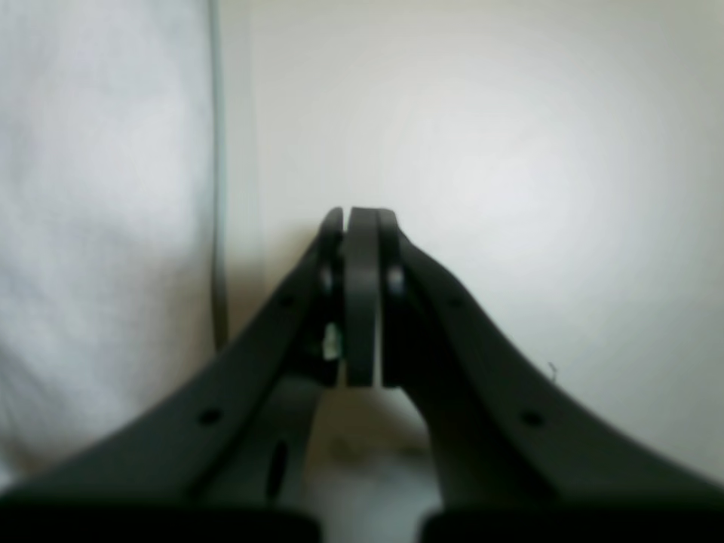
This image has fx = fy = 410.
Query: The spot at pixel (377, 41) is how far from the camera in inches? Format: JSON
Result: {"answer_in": 5.5}
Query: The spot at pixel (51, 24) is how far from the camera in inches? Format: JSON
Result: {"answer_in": 5.1}
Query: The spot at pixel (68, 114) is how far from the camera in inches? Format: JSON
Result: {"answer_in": 5.1}
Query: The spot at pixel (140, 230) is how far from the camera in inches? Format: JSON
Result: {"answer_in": 4.9}
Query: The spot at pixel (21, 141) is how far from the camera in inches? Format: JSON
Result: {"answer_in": 5.1}
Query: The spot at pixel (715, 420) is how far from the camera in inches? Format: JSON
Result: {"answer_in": 5.7}
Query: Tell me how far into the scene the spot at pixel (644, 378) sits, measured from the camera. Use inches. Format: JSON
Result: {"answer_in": 5.7}
